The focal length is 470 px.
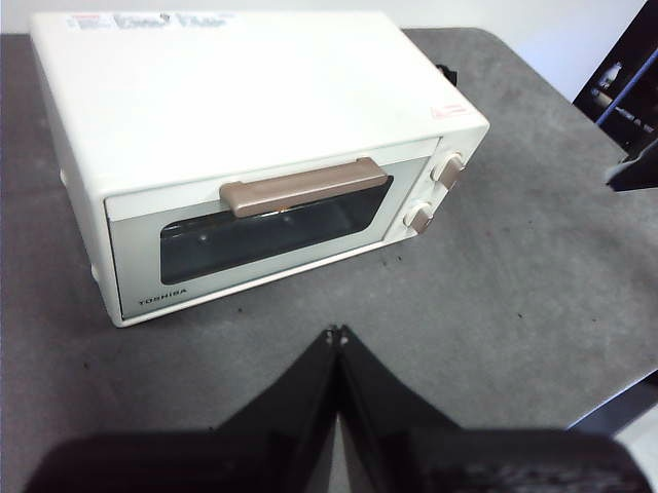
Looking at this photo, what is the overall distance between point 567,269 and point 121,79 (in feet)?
1.96

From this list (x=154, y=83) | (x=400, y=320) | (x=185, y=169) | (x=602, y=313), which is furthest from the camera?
(x=602, y=313)

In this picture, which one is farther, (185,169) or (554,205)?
(554,205)

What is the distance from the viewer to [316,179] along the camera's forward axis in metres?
0.35

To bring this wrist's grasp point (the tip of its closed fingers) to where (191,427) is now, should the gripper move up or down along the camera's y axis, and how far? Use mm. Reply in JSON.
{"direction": "down", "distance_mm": 126}

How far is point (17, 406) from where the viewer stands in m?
0.38

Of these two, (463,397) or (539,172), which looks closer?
(463,397)

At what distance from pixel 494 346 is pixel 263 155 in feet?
1.19

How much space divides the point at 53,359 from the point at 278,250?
216mm

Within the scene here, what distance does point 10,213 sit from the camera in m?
0.48

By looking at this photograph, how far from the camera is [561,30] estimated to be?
1254 mm

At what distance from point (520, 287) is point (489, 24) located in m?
0.76

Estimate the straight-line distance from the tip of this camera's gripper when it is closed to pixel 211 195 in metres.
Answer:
0.23

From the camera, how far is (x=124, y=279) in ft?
1.20

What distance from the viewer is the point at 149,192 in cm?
30.0

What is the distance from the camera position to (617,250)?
2.359 feet

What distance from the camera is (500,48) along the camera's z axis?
103.8 centimetres

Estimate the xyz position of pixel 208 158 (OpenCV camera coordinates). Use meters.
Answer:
(-0.088, -0.061, 0.319)

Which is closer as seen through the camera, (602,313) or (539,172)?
(602,313)

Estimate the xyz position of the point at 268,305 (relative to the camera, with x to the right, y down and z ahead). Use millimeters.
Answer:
(-72, 63, 498)

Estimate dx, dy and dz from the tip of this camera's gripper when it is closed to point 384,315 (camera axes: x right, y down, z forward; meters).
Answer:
(0.053, 0.048, 0.405)

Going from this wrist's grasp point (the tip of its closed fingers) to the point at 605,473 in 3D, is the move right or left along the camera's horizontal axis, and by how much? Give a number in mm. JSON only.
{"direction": "right", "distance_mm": 28}

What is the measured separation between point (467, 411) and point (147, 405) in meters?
0.31

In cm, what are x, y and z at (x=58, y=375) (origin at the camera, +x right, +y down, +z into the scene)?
(-23.8, 11.0, 40.2)

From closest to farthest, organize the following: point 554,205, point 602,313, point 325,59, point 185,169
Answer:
1. point 185,169
2. point 325,59
3. point 602,313
4. point 554,205

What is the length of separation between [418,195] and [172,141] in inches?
10.54

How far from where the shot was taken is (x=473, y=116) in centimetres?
44.4
